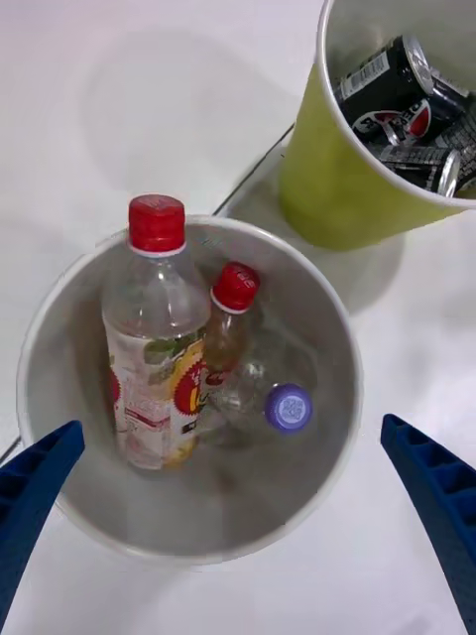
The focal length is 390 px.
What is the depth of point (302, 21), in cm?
48.9
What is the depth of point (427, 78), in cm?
28.4
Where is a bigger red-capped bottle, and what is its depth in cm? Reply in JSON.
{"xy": [149, 337], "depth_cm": 23.2}
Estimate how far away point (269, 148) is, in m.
0.476
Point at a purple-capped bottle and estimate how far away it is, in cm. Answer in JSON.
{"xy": [273, 402], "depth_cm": 25.8}
